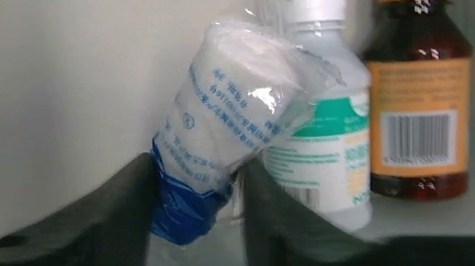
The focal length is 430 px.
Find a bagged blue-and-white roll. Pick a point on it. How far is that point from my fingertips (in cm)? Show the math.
Where the fingertips would meet: pixel (195, 165), depth ≈ 14.9 cm
Bagged blue-and-white roll: pixel (252, 87), depth ≈ 11.5 cm
Forward = object depth − fingertip depth = 11.5 − 14.9 = -3.4 cm
Right of the fingertips ≈ 1.6 cm
Down from the fingertips ≈ -2.5 cm
Total distance = √(forward² + right² + down²) = √((-3.4)² + 1.6² + (-2.5)²) = 4.5 cm
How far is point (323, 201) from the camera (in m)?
0.166
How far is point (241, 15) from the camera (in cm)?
20.0
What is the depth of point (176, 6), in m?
0.194
